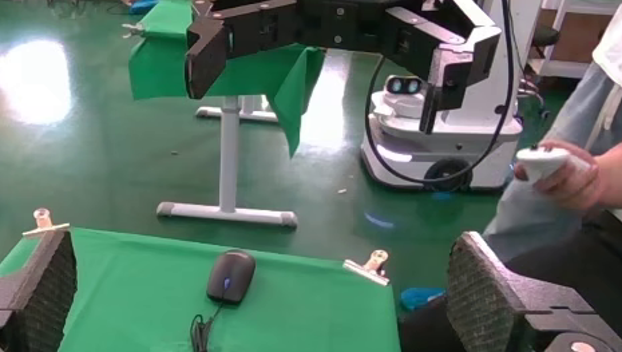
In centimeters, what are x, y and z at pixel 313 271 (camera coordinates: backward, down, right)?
(-92.6, 15.1, 0.2)

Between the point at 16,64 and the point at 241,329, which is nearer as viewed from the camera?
the point at 241,329

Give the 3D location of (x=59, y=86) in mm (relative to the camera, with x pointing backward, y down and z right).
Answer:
(-3481, -562, -1563)

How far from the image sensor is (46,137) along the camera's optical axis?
9.529 feet

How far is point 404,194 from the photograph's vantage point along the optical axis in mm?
2695

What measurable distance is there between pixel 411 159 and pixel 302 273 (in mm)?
1812

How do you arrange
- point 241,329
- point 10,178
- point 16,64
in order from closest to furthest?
point 241,329, point 10,178, point 16,64

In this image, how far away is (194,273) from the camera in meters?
0.879

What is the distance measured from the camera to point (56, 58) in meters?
3.891

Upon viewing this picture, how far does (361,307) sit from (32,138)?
2.544 metres

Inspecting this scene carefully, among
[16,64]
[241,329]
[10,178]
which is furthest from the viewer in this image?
[16,64]

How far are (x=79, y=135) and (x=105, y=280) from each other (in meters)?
2.345

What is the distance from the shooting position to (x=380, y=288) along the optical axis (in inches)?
35.85

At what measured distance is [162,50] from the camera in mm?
1780

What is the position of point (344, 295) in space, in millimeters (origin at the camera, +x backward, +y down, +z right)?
(-885, 181, 48)

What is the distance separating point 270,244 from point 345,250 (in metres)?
0.288

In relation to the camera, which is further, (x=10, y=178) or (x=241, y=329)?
(x=10, y=178)

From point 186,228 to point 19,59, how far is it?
2.362 m

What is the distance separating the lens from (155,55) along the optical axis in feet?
5.841

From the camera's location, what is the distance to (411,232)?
2.433 meters

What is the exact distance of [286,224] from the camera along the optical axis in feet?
7.786

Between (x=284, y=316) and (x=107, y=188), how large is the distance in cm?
195.3
